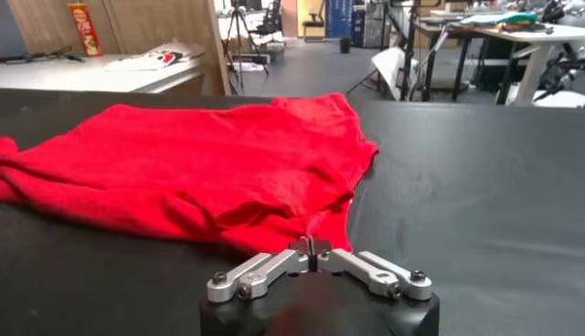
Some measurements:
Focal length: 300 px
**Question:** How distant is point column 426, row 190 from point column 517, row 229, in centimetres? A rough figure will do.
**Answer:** My estimate is 9 centimetres.

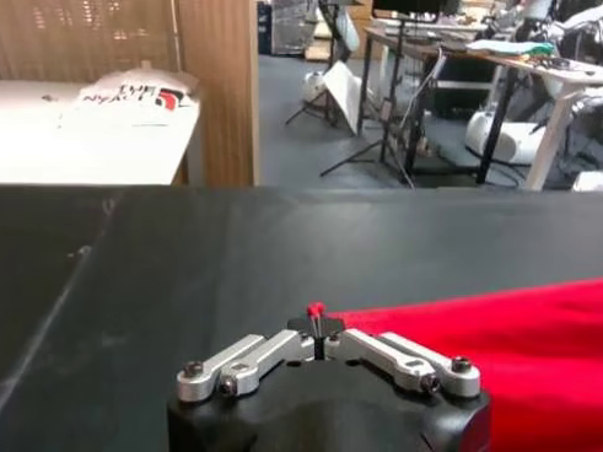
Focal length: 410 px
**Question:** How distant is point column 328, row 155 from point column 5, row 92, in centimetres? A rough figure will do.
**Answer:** My estimate is 205 centimetres.

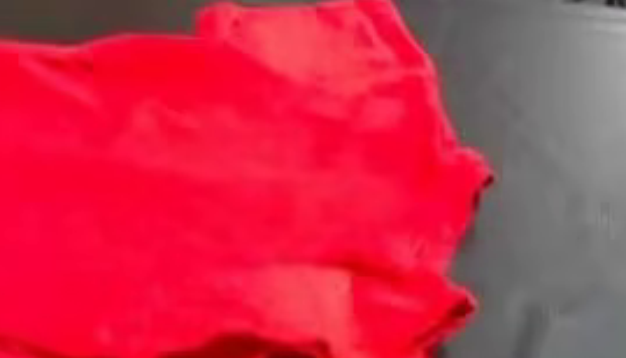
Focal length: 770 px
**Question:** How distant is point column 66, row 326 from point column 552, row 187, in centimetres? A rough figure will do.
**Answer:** My estimate is 24 centimetres.

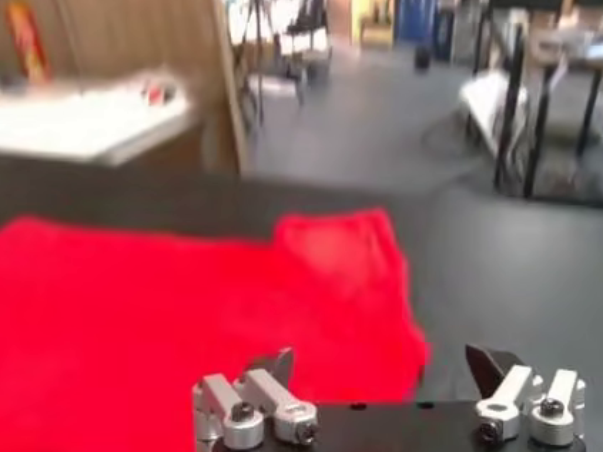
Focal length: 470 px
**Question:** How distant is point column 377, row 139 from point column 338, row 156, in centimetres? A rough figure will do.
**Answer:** My estimate is 49 centimetres.

